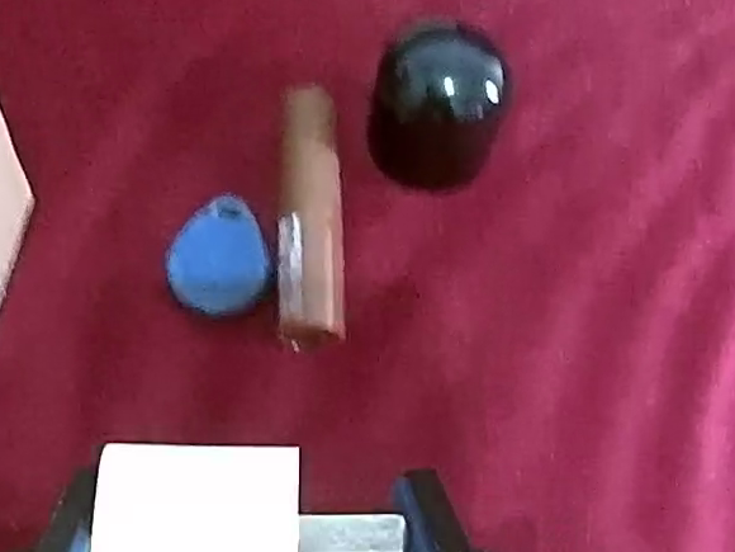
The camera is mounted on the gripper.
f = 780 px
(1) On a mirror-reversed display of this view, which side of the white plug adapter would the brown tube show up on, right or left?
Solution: left
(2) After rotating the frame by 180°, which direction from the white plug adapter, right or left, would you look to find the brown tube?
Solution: left
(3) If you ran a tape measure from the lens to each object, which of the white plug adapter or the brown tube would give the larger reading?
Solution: the brown tube
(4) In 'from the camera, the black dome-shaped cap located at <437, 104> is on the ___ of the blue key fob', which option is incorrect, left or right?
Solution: left
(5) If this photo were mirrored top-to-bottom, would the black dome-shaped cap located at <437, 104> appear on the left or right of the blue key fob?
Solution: right
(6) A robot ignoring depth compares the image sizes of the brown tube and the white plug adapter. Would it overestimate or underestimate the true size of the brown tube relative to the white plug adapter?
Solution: underestimate
